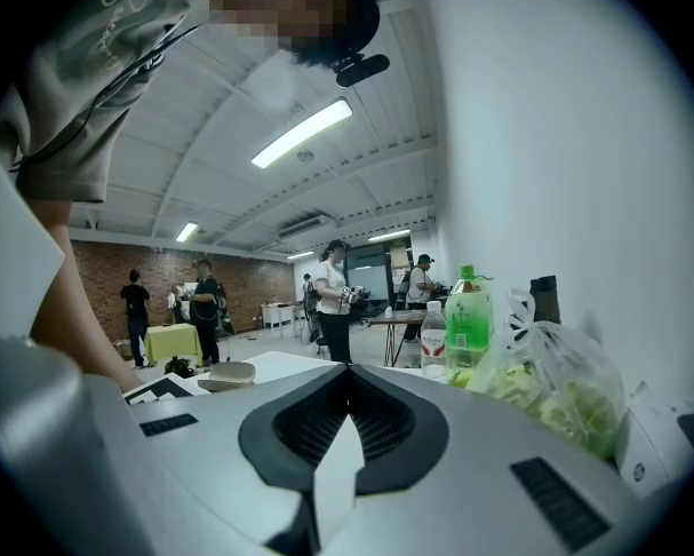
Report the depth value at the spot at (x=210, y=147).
About 147.2 centimeters.

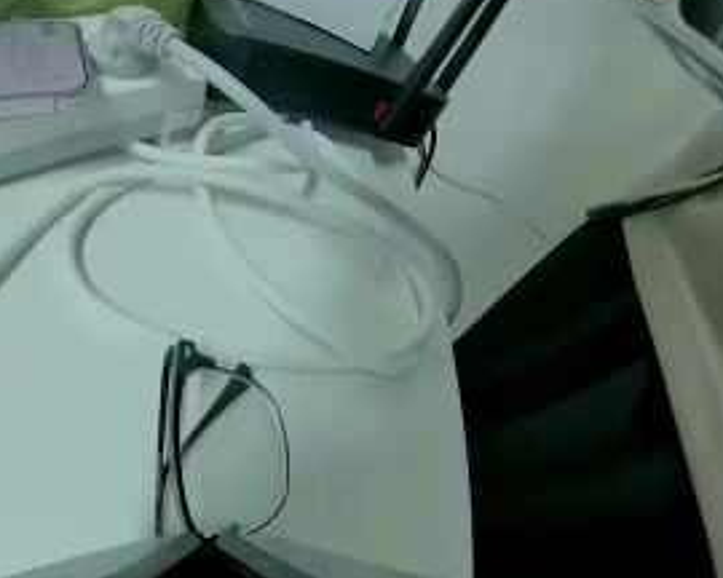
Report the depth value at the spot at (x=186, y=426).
About 12.3 centimeters.

